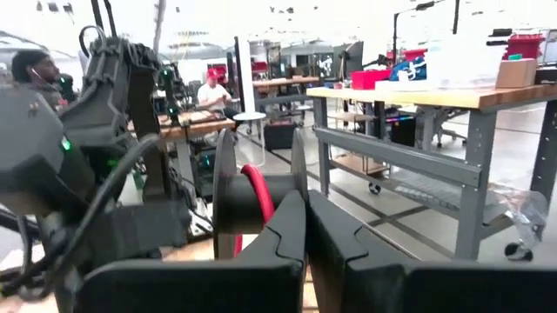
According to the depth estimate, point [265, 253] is 6.0 centimetres from the camera.
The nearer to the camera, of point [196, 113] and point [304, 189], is point [304, 189].
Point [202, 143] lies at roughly 275.1 centimetres from the camera.
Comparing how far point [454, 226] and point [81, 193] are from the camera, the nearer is point [81, 193].
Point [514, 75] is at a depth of 115.1 centimetres.
